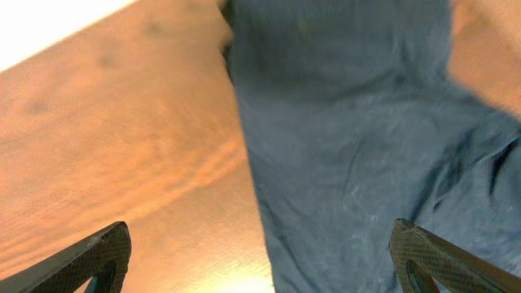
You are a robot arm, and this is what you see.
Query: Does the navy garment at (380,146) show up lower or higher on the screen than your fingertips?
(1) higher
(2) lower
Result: (1)
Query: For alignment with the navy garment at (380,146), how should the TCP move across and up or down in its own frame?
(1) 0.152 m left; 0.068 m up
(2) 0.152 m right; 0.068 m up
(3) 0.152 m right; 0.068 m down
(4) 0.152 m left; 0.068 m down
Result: (3)
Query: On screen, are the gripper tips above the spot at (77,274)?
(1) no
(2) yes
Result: (2)
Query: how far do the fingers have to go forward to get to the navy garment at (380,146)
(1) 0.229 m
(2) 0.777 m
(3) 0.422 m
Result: (1)
